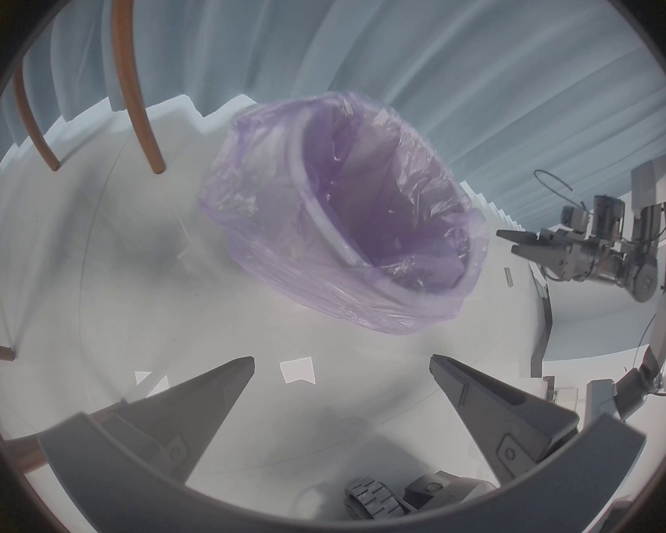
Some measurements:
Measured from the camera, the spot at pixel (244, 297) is 29.2 cm away.
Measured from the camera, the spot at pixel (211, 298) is 26.9 cm away.
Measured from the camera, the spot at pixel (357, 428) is 30.1 cm away.
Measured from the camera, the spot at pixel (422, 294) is 12.9 cm away.
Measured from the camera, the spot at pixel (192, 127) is 30.8 cm away.
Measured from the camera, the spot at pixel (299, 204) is 10.4 cm away.
